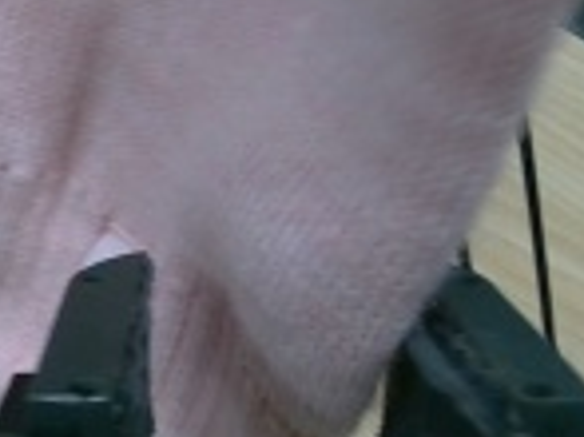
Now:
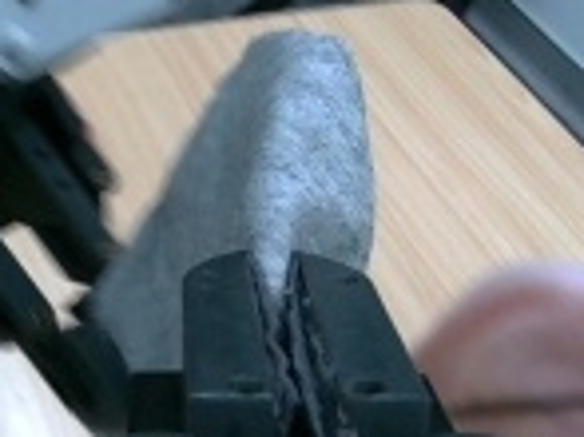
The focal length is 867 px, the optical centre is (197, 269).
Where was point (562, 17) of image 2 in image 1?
out of view
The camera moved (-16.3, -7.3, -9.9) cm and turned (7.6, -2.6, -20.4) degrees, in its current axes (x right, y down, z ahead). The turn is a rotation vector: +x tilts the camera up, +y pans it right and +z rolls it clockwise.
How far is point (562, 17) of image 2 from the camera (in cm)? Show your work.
Match in image 1: out of view, so can't triangulate
Depth ≈ 161.4 cm
